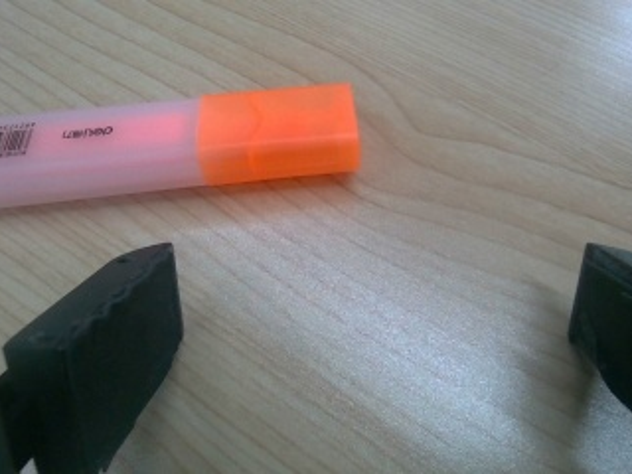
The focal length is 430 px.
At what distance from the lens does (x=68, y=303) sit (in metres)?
0.07

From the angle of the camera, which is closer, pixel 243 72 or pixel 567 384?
pixel 567 384

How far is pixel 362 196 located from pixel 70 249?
0.251ft

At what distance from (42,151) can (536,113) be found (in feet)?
0.44

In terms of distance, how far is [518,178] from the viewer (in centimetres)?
11.5

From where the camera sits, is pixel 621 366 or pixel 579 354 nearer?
pixel 621 366

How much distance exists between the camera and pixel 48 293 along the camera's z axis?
10.7 centimetres

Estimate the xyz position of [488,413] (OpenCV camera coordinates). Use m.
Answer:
(0.037, 0.038, 0.090)

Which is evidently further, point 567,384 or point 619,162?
point 619,162

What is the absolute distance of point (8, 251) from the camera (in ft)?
0.37

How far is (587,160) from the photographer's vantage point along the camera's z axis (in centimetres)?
11.6

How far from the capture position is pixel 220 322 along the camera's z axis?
0.10m

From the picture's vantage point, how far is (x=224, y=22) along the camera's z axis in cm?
15.0

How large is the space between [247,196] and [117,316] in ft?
0.19

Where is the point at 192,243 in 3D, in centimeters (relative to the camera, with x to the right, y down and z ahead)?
(-3.1, 0.2, 11.1)

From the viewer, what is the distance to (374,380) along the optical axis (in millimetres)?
94
